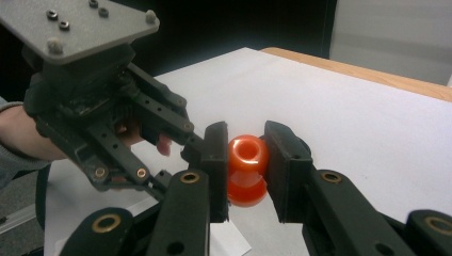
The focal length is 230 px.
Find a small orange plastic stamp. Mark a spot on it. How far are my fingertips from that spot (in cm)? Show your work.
Where the fingertips would meet: at (243, 145), depth ≈ 11.2 cm
Small orange plastic stamp: at (248, 150), depth ≈ 9.6 cm
Forward = object depth − fingertip depth = 9.6 − 11.2 = -1.6 cm
Right of the fingertips ≈ 0.1 cm
Down from the fingertips ≈ 0.1 cm
Total distance = √(forward² + right² + down²) = √((-1.6)² + 0.1² + 0.1²) = 1.6 cm
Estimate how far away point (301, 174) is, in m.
0.07
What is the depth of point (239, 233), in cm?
20.1
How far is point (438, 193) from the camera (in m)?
0.21
